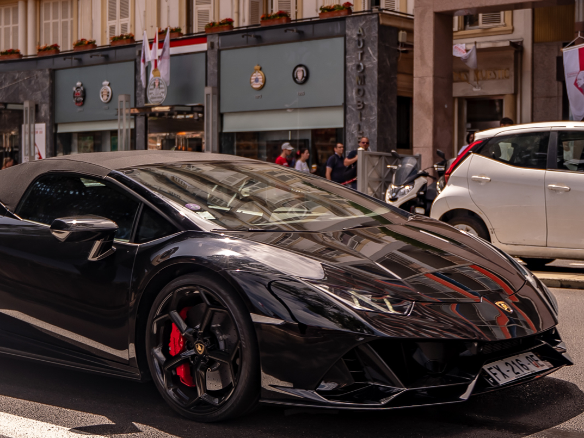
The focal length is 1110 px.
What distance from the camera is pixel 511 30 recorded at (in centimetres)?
2413

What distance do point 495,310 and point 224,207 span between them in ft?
4.57

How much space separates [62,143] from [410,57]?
1126 centimetres

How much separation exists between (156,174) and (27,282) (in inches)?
33.4

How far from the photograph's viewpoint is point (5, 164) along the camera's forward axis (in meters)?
32.8

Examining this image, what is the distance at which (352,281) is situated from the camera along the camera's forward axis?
4597 millimetres

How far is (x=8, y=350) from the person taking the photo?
565 cm

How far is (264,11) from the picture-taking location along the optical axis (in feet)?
89.6

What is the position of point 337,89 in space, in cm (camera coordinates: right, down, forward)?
(99, -288, 2482)

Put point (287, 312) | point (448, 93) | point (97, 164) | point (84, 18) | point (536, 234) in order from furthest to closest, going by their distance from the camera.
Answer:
point (84, 18) → point (448, 93) → point (536, 234) → point (97, 164) → point (287, 312)

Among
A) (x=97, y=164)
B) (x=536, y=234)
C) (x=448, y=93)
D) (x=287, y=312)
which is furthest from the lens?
(x=448, y=93)

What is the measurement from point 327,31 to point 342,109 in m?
1.81

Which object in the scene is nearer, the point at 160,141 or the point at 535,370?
the point at 535,370

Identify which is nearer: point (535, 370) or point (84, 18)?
point (535, 370)

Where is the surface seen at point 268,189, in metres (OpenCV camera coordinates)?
(-0.13, -0.15, 5.81)

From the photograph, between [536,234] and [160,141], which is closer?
[536,234]

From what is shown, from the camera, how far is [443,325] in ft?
14.9

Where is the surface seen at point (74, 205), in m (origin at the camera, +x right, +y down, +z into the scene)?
(-1.12, -0.07, 5.64)

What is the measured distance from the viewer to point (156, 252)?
16.5ft

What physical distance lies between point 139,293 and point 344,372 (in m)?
1.11

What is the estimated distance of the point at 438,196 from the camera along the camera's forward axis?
487 inches

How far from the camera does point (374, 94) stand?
79.9ft

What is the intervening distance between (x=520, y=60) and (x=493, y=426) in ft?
65.9
